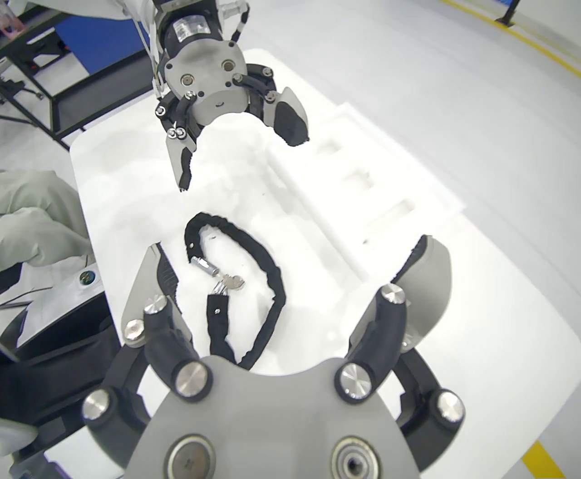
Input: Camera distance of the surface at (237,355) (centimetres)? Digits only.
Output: 31.6
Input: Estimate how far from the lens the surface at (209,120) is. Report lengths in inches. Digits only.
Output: 8.4
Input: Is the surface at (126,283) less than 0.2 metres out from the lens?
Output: no
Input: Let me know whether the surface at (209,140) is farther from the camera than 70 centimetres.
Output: no
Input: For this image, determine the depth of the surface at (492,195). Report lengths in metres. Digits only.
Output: 0.995
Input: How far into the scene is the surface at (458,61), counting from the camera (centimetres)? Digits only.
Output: 135.5
